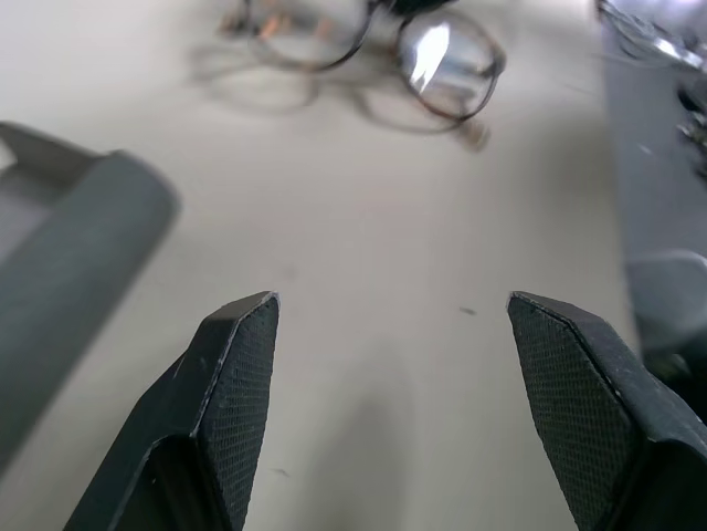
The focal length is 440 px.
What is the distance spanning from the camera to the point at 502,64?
0.247m

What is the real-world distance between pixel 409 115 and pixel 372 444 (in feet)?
0.498

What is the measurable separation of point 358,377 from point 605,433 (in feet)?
0.245

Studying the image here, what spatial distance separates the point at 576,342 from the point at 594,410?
1.1 centimetres

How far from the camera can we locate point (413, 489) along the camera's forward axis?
114 mm

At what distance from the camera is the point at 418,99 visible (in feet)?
0.711

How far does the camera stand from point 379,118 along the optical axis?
204mm

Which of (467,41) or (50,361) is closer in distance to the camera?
(50,361)

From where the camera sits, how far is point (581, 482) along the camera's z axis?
0.230 feet

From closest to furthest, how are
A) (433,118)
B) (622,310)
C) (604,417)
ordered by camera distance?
(604,417) → (622,310) → (433,118)

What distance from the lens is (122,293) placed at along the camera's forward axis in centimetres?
12.7

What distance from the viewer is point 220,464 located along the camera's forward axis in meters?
0.063

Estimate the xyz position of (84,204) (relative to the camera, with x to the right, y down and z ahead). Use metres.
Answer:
(-0.074, -0.017, 0.119)

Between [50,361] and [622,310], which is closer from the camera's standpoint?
[50,361]

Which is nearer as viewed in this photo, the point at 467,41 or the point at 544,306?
the point at 544,306

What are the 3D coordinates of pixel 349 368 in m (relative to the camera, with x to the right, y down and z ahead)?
(-0.001, 0.030, 0.130)

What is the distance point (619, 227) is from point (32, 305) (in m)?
0.211

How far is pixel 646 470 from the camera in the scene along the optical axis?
0.191 feet

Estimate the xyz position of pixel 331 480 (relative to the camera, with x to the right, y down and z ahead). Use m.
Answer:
(-0.006, 0.055, 0.112)

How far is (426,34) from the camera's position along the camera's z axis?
250 millimetres

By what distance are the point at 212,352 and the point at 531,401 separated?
0.066 m

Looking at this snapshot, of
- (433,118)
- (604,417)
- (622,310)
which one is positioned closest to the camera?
(604,417)

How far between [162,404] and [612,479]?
0.066m
